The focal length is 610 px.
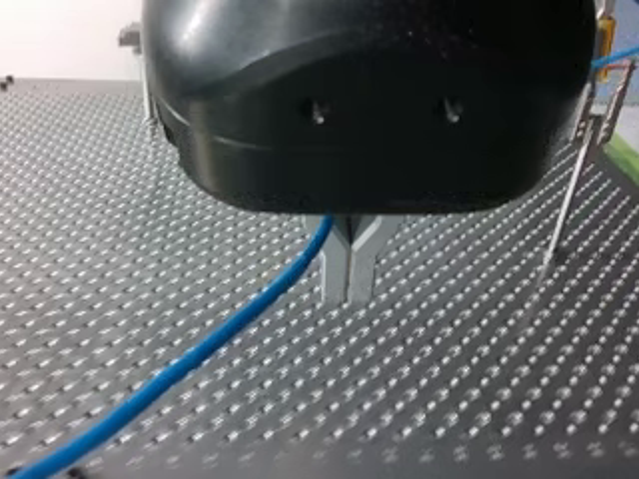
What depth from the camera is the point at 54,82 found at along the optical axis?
847 millimetres

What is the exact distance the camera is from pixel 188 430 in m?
0.34

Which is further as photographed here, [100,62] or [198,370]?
[100,62]

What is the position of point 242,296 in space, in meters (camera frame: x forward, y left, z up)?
(0.452, 0.058, -0.043)

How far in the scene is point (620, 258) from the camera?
53.8cm

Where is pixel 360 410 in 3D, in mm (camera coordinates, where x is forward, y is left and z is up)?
(362, -25, -103)

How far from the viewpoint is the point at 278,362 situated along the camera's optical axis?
0.39m

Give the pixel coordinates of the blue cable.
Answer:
[202,350]

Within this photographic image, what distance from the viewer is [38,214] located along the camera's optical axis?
1.755ft

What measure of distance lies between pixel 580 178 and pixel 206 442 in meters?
0.35

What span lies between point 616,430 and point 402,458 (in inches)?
5.28

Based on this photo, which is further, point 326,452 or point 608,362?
point 608,362

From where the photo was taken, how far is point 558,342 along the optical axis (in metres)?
0.43

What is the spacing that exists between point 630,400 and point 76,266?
0.40 meters

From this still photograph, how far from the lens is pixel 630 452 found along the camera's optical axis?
0.35 metres

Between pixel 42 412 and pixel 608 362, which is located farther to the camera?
pixel 608 362

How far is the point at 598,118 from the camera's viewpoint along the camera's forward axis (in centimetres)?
46.6

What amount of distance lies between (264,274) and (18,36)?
3.451ft
